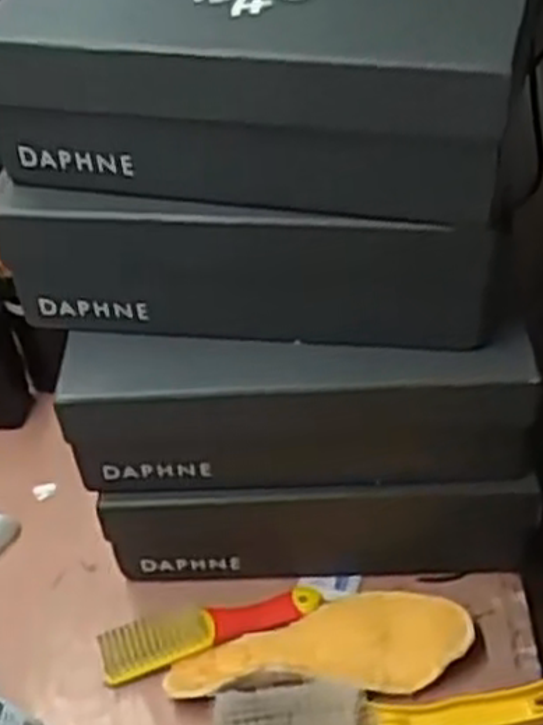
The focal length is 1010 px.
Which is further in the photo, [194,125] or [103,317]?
[103,317]

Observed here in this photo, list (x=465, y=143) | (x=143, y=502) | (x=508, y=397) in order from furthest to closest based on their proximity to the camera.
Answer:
1. (x=143, y=502)
2. (x=508, y=397)
3. (x=465, y=143)

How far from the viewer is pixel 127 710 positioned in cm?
67.3

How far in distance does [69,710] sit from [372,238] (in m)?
0.374

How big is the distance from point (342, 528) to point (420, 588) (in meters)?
0.070

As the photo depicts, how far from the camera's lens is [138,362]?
0.648m

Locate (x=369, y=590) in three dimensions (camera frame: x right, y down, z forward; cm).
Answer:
(7.0, 16.3, 71.8)

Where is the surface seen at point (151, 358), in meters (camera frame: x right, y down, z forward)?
(-0.077, -0.002, 0.649)

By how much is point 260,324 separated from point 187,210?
0.085 meters

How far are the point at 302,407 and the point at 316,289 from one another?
0.273 feet

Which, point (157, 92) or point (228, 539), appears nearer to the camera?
point (157, 92)

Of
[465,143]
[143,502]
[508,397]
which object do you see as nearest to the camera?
[465,143]

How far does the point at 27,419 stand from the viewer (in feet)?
2.854

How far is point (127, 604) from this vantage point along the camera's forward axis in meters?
0.743

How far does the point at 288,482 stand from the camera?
2.264 feet

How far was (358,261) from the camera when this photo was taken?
0.573 metres

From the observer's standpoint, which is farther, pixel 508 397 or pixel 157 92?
pixel 508 397

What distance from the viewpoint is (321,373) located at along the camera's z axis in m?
0.622

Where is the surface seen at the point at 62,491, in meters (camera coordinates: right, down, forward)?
(-0.168, 0.103, 0.808)

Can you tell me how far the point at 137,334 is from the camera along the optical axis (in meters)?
0.656

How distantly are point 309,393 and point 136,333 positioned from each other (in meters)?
0.123

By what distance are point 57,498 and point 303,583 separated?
0.705ft

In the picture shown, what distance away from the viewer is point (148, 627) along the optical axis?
27.23 inches
